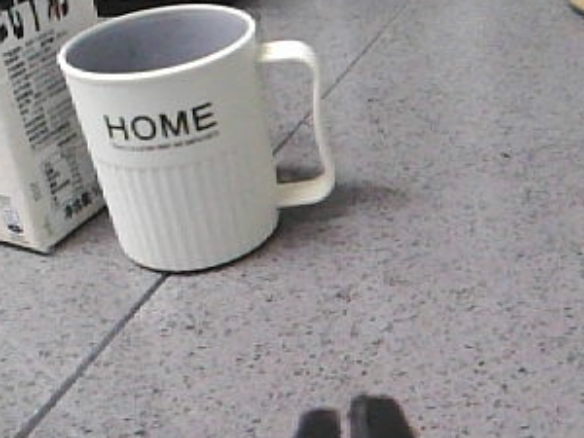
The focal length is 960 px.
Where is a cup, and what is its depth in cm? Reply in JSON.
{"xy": [166, 94], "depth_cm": 37.6}
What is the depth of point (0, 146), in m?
0.42
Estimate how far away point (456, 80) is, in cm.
56.6
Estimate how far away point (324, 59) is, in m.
0.62
